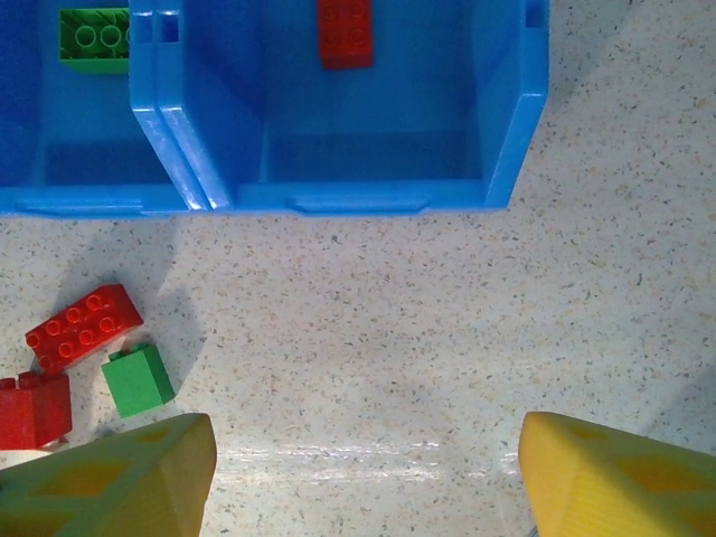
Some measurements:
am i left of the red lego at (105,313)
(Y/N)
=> N
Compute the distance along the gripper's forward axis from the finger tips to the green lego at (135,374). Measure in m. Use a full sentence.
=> The forward distance from the fingertips along the tool axis to the green lego at (135,374) is 0.152 m.
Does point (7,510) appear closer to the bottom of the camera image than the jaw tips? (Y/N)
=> Y.
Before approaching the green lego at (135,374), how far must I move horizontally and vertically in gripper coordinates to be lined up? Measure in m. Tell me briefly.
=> Move the gripper 0.145 m left and 0.109 m down.
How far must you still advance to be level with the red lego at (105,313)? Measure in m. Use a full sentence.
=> In the gripper's forward direction, the gap from the tips to the red lego at (105,313) measures 0.167 m.
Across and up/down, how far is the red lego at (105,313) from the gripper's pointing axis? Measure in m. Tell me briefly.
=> Move the gripper 0.163 m left and 0.073 m down.
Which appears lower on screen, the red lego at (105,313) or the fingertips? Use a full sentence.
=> The fingertips are lower in the picture.
